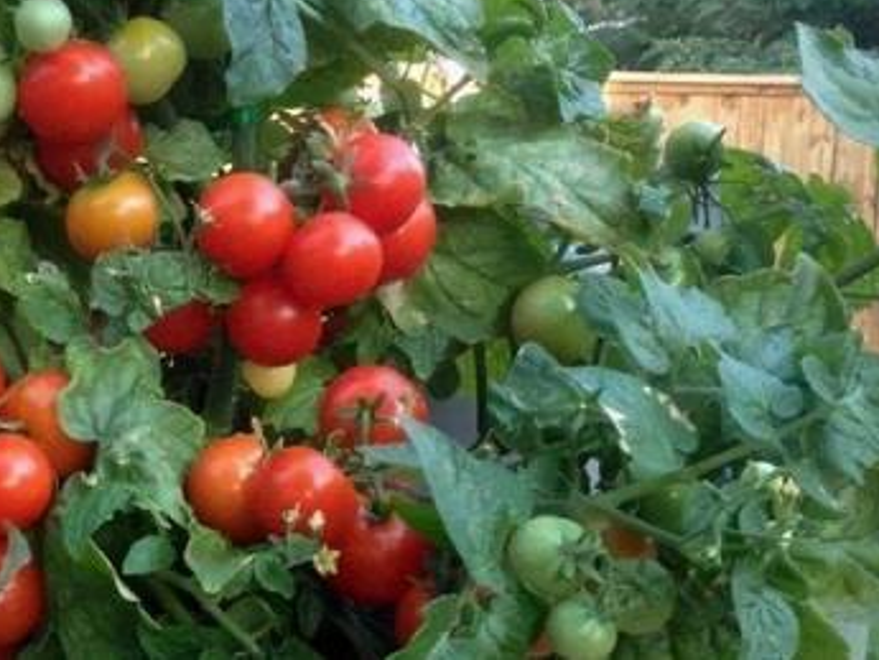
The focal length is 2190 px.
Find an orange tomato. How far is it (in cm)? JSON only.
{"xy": [113, 215], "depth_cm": 66.4}
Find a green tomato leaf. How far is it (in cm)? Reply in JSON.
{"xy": [128, 434], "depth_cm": 63.3}
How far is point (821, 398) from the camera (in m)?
0.589
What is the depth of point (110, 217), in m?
0.664
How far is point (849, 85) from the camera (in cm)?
70.3
